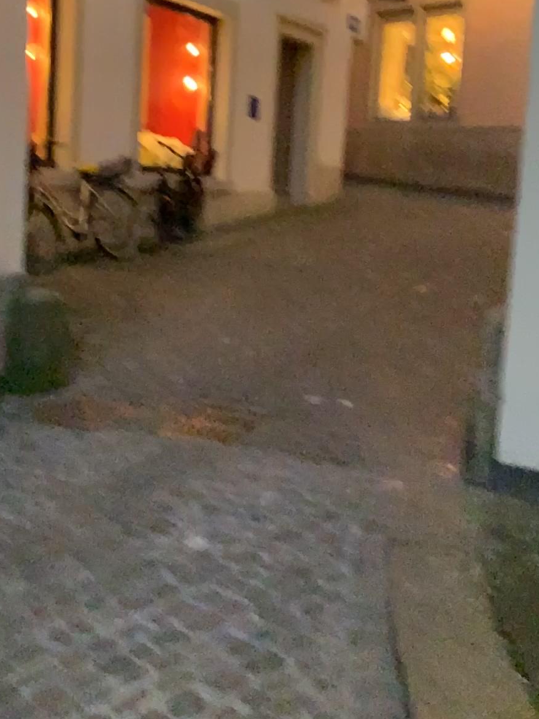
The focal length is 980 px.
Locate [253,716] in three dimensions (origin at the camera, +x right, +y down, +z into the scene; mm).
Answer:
(-41, 830, 2392)

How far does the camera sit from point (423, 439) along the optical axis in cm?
478

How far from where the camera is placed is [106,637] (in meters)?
2.68

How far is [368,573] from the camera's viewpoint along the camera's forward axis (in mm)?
3138

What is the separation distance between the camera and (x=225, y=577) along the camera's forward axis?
3.08m

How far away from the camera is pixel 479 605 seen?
112 inches

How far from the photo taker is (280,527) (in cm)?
347

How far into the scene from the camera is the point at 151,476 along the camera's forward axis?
12.7 ft

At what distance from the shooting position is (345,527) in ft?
11.4

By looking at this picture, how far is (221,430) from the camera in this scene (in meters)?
4.92

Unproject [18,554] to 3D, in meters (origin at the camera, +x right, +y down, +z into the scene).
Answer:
(-0.80, 0.62, 3.17)
